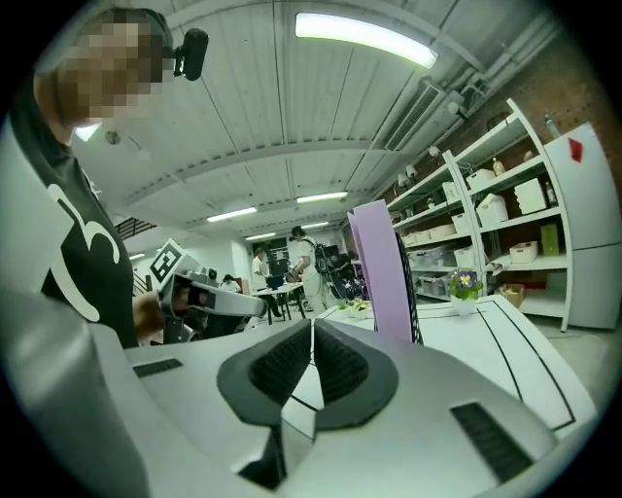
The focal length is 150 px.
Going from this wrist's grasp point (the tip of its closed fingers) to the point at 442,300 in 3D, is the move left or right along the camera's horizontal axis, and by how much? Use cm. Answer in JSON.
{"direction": "right", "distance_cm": 210.5}

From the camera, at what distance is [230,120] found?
4.533ft

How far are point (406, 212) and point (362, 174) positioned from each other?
5.426ft

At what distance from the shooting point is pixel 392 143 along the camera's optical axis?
199.0cm

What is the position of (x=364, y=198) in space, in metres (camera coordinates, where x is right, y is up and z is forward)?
(1.735, 1.624, 4.584)

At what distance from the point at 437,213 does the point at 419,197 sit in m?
0.728

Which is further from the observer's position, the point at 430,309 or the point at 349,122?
the point at 349,122

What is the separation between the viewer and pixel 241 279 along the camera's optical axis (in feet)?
16.924

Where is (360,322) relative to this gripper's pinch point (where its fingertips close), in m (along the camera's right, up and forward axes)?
(0.203, -0.254, 0.448)

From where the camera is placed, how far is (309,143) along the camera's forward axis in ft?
6.880

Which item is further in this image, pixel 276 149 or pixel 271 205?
pixel 271 205

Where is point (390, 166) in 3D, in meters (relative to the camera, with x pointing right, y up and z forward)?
(1.920, 2.006, 3.121)

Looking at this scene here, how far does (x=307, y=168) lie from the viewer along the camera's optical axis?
286.6 centimetres

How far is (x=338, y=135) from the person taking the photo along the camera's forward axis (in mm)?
2058

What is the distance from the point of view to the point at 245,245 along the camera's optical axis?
6107 mm

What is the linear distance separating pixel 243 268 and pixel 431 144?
6981 mm

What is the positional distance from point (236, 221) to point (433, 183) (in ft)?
17.568

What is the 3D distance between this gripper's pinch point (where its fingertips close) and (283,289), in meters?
2.079

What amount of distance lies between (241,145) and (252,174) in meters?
0.802

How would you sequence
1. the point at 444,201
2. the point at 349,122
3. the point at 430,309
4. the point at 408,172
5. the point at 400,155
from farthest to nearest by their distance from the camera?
the point at 400,155, the point at 408,172, the point at 349,122, the point at 444,201, the point at 430,309

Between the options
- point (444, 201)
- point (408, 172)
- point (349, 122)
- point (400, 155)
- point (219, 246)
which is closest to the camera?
point (444, 201)

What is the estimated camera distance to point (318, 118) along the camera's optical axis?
166.0cm

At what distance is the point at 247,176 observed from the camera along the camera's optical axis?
2660 mm

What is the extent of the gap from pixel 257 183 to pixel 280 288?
2.328 meters

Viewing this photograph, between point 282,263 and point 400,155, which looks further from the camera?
point 282,263

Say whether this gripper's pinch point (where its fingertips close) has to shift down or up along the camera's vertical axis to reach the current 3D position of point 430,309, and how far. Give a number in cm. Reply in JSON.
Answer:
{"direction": "down", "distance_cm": 19.8}

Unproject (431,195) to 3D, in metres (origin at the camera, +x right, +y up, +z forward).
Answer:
(2.267, 0.987, 2.255)
